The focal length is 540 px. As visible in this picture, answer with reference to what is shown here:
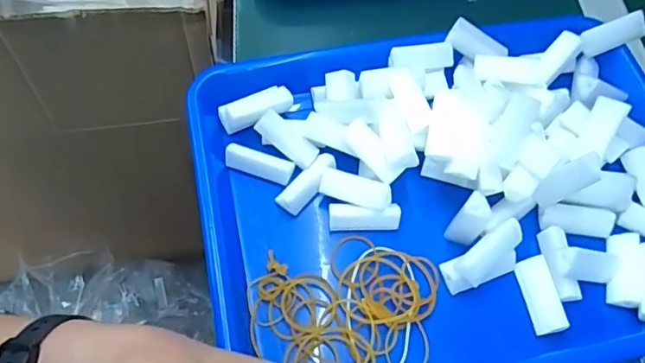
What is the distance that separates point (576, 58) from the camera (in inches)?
16.36

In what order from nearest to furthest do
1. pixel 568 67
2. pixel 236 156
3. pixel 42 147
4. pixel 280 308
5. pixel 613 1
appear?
pixel 280 308
pixel 236 156
pixel 568 67
pixel 613 1
pixel 42 147

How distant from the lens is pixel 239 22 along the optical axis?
1.508 feet

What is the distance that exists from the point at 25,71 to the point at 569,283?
530 millimetres

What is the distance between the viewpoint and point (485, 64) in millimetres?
389

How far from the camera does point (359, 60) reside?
391 mm

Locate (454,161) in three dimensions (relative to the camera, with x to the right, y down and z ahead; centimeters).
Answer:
(8.3, -1.3, 33.9)

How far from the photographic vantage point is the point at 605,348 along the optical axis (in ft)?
0.998

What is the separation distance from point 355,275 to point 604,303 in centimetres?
15.9

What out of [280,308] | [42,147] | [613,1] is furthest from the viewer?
[42,147]

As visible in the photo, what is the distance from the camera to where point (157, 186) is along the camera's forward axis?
772 millimetres

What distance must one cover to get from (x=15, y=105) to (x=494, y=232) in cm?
52.0

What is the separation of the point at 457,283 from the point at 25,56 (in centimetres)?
46.5

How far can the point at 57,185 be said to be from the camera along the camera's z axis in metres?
0.722

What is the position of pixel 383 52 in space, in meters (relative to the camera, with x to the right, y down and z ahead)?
(0.044, -0.094, 0.394)

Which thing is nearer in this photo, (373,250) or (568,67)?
(373,250)

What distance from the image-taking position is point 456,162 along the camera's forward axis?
0.339 metres

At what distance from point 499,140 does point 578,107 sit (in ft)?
0.228

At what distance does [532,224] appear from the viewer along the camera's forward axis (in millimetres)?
365

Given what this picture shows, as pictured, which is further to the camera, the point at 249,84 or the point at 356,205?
the point at 249,84

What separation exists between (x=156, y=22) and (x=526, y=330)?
423 mm

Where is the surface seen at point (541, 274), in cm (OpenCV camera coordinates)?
(13.5, 5.7, 33.5)
